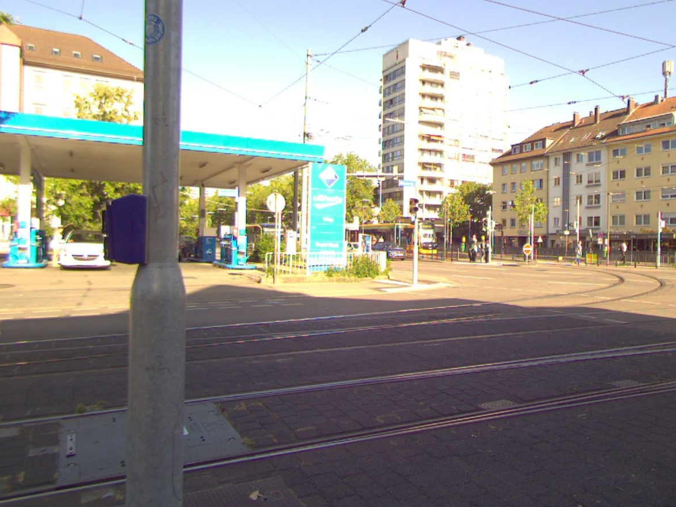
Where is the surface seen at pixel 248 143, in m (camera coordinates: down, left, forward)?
(-4.24, 3.54, 23.15)

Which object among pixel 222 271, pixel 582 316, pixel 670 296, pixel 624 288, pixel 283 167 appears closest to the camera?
pixel 582 316

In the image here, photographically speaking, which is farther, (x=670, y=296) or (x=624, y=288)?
(x=624, y=288)

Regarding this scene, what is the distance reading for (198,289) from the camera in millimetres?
15440

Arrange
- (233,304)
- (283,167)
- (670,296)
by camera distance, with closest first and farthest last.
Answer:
(233,304) < (670,296) < (283,167)

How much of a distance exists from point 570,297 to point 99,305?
10577mm

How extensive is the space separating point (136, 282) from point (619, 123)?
67.1m

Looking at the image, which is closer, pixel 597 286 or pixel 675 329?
pixel 675 329

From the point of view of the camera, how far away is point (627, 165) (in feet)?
216

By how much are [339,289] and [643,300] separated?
793cm

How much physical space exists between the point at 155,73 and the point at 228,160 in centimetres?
2592

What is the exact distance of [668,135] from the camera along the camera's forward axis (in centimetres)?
6076

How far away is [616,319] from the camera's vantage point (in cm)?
942

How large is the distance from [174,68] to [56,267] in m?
21.8

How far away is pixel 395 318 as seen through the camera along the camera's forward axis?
960 cm

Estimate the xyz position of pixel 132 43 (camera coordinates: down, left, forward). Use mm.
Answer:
(-597, 600, 1734)

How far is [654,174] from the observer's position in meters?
62.3

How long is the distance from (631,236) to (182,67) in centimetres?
8053

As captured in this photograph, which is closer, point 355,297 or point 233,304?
point 233,304

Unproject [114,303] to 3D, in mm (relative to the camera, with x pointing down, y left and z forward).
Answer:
(1046, 4874, 13126)

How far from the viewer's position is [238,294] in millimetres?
15002

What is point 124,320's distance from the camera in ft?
31.1

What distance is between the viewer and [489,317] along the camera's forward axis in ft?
31.3
